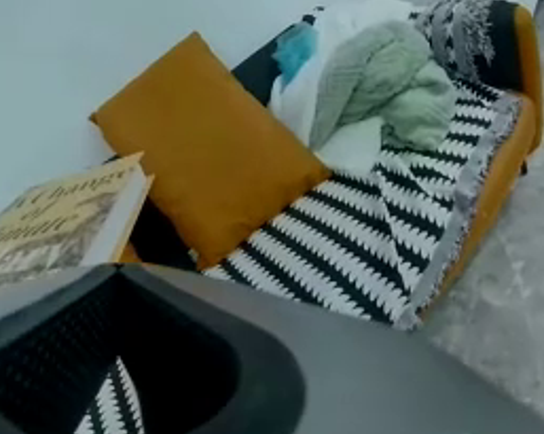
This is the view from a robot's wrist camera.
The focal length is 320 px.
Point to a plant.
not in view

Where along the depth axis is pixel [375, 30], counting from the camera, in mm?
605 mm

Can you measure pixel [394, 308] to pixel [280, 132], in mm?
398 mm

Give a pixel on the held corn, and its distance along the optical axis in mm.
can't see any held corn

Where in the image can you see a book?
[37, 231]

